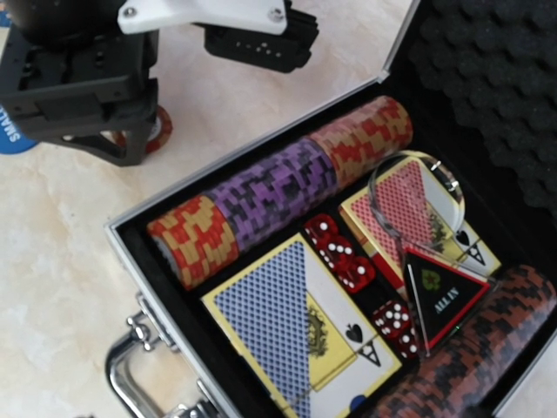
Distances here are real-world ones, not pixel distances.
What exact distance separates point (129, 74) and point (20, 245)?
0.432 ft

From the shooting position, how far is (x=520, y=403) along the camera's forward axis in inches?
9.87

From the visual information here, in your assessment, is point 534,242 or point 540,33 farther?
point 534,242

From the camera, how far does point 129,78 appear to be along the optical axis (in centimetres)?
16.6

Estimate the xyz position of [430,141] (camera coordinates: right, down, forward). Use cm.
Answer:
(10.0, -4.3, 27.4)

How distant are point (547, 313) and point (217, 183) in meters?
0.208

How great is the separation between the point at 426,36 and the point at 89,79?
0.193 meters

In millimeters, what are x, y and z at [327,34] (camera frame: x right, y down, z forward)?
(44, -143, 348)

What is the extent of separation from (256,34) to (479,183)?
0.549 ft

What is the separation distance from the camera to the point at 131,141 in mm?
229

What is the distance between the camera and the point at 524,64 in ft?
0.681

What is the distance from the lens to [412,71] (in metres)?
0.275

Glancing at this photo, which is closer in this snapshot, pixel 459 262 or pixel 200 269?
pixel 200 269

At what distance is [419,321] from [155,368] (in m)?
0.143

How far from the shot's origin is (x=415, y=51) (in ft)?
0.865

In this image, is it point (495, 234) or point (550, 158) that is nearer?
point (550, 158)

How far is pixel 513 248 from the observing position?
0.259 m

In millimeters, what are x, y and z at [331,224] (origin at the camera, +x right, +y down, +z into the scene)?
(33, 9, 253)

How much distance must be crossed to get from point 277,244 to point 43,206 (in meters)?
0.139

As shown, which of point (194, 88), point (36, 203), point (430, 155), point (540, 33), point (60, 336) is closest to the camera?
point (540, 33)

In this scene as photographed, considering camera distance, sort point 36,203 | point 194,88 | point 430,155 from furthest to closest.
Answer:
point 194,88, point 430,155, point 36,203

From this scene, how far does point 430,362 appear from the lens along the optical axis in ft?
0.708

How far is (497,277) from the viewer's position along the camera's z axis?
25.3 cm
